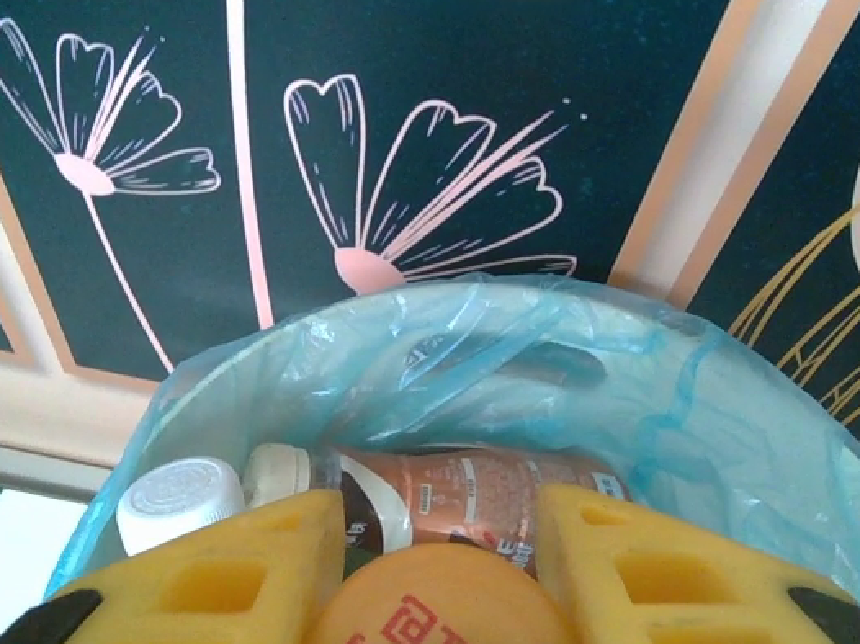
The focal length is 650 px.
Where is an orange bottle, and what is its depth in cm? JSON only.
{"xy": [438, 628], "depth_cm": 6.6}
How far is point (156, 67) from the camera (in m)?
0.271
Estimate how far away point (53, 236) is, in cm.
34.9
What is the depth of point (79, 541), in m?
0.168
